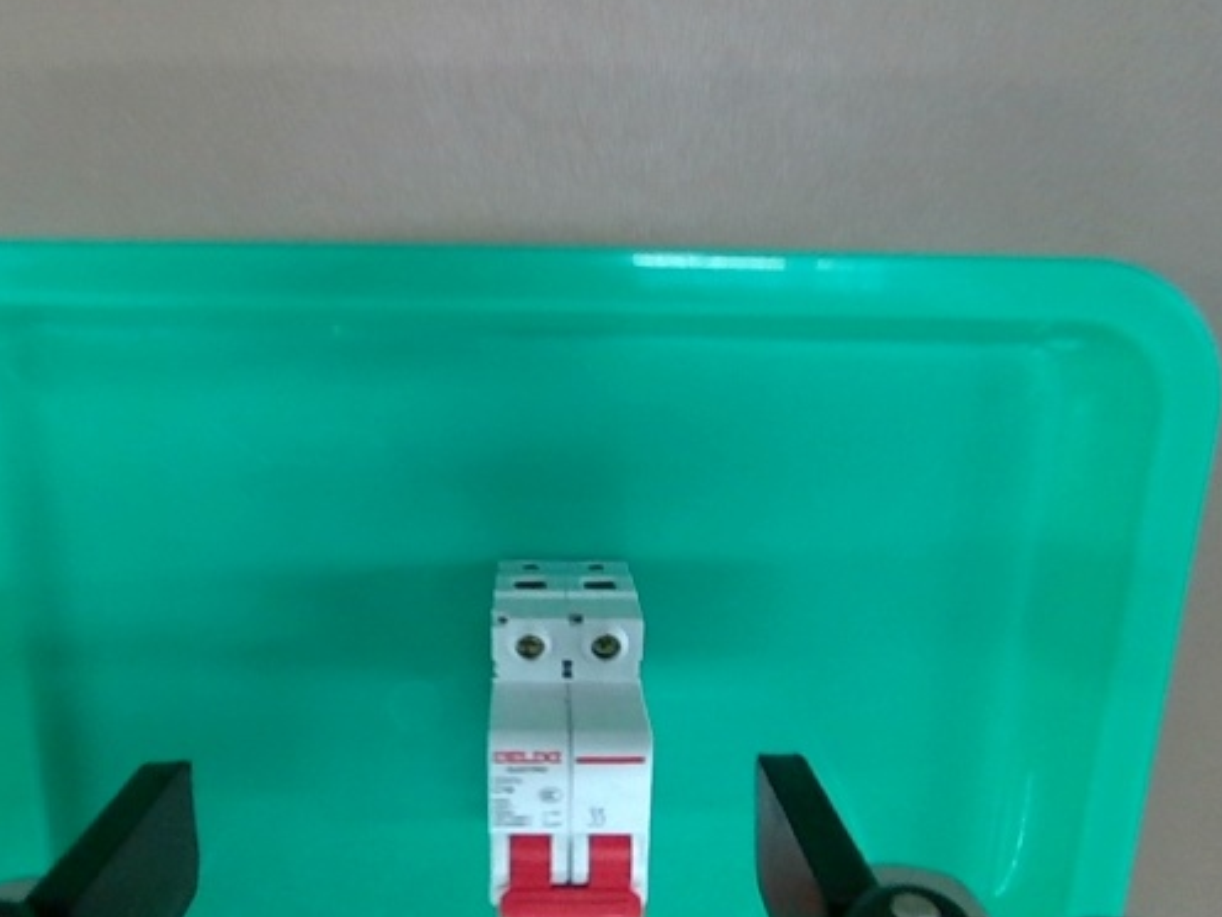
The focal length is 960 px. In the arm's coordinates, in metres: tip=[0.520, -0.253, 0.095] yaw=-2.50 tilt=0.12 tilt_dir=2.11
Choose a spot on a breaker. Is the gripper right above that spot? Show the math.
Breaker: at (572, 735)
Where the gripper would land: (493, 614)
Offset right in the picture: about 0.018 m
Offset up in the picture: about -0.017 m
Picture right, in the arm's axes = (cos(yaw), sin(yaw)) = (cos(-2.50), sin(-2.50)) = (-0.801, -0.598)
Picture up, in the arm's axes = (-sin(yaw), cos(yaw)) = (0.598, -0.801)
Move = offset right * picture right + offset up * picture up = 0.018 * (-0.801, -0.598) + (-0.017) * (0.598, -0.801) = (-0.025, 0.003) m
Goal = tip + move = (0.520, -0.253) + (-0.025, 0.003) = (0.495, -0.250) m
Length of the move = sqrt((-0.025)^2 + 0.003^2) = 0.025 m
Lined up (within 0.02 m)? 0.025 >= 0.02, so no
